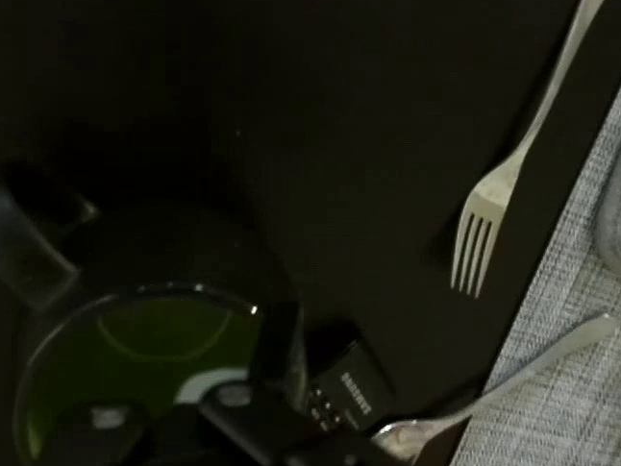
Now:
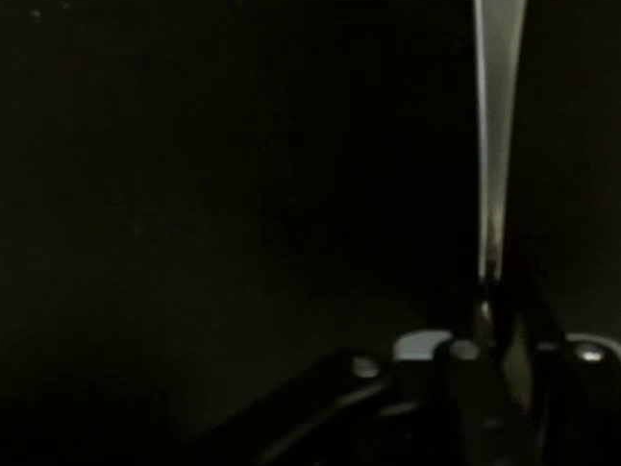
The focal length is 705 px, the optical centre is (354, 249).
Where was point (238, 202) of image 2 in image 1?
[416, 70]
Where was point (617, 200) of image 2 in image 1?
[573, 124]
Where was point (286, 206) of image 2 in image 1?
[436, 79]
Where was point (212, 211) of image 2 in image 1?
[402, 70]
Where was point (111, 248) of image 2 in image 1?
[347, 73]
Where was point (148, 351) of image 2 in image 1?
[341, 134]
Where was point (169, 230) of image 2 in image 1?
[378, 73]
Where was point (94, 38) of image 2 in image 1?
out of view
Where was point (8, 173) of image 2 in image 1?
[314, 16]
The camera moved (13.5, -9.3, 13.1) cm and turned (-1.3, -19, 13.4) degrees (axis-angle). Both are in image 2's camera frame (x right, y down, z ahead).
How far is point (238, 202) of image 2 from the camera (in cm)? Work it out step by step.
In image 1: (416, 70)
Lens distortion: small
Corrected for the turn = (416, 70) rotated by (1.3, 19, -13.4) degrees = (616, -1)
Shift in x = 616 - 238 = 378 px
Pixels from centre = 616 - 354 = 262 px
Depth = (focal length * move right - pixels from centre * move ahead) / shift = (705 * 13.5 - 262 * 13.1) / 378 = (9517.5 - 3432.2) / 378 = 6085.3 / 378 = 16.1 cm
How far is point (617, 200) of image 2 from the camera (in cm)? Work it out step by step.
In image 1: (573, 124)
Lens distortion: small
Corrected for the turn = (573, 124) rotated by (1.3, 19, -13.4) degrees = (824, -3)
Shift in x = 824 - 617 = 207 px
Pixels from centre = 824 - 354 = 470 px
Depth = (focal length * move right - pixels from centre * move ahead) / shift = (705 * 13.5 - 470 * 13.1) / 207 = (9517.5 - 6157) / 207 = 3360.5 / 207 = 16.2 cm
